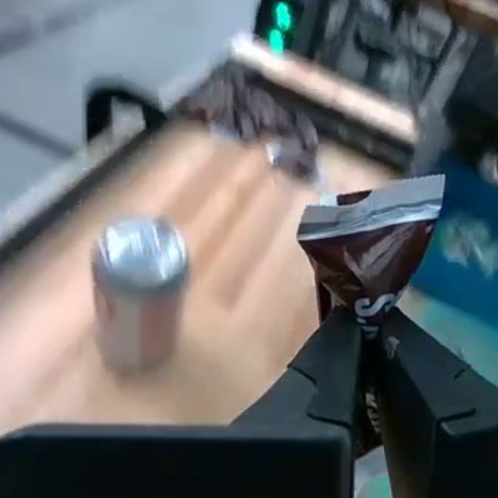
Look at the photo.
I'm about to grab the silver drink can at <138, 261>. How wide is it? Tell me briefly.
Somewhere near 2.2 inches.
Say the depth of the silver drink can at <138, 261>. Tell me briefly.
That's 12.4 inches.
